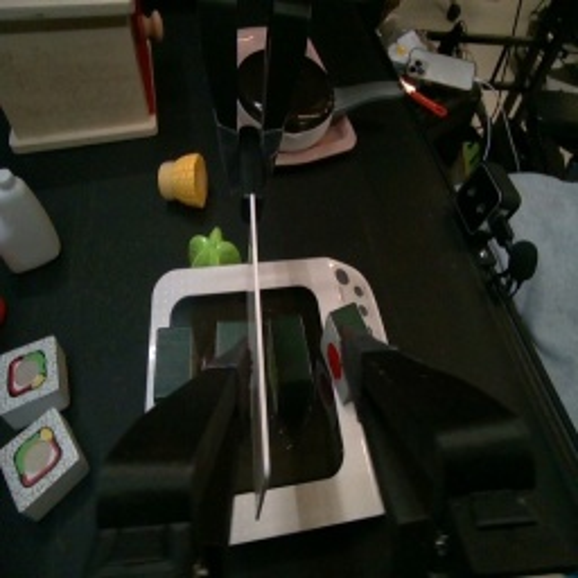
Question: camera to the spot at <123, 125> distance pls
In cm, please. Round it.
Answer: 39

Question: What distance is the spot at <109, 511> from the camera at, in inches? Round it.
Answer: 3

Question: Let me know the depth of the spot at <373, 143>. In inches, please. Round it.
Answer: 19

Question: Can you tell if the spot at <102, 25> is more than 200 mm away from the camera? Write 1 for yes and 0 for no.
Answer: 1

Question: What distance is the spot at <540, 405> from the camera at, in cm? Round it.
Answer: 31

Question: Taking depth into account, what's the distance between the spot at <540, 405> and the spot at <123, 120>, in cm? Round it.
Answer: 47

